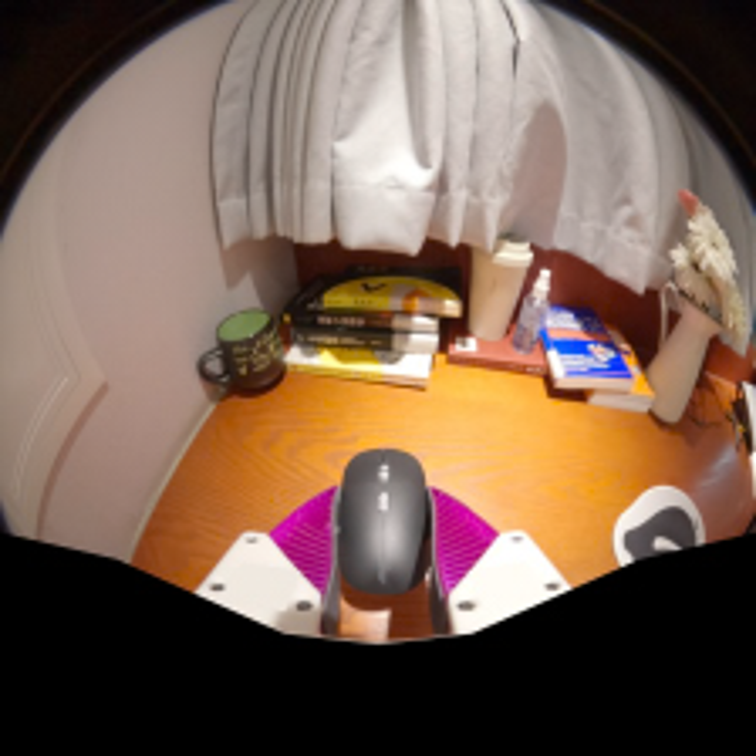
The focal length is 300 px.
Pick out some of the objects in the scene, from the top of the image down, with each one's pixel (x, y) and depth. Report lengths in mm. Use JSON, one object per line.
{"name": "white tumbler", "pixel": [497, 275], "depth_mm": 368}
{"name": "book", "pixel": [447, 275], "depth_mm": 477}
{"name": "book", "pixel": [399, 291], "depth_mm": 430}
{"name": "clear spray bottle", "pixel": [534, 308], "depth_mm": 372}
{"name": "book", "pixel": [298, 318], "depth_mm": 440}
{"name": "book", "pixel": [399, 342], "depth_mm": 412}
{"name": "book", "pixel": [578, 345], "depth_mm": 393}
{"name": "dark green mug", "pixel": [251, 349], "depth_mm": 351}
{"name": "book", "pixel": [467, 349], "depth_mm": 435}
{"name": "book", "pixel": [339, 362], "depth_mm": 419}

